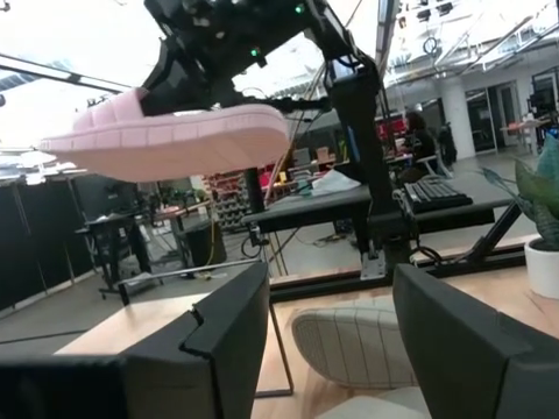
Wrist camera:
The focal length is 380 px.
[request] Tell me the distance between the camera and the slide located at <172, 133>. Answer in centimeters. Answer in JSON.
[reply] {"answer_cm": 33.1}
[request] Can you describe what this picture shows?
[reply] In a workshop-like room, a black robot arm holds up a pink shoe over a wooden table where a pale shoe lies between the dark fingers of the gripper in the foreground.
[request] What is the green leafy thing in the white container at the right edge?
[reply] A potted plant
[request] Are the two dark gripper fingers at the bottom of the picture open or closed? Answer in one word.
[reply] Open
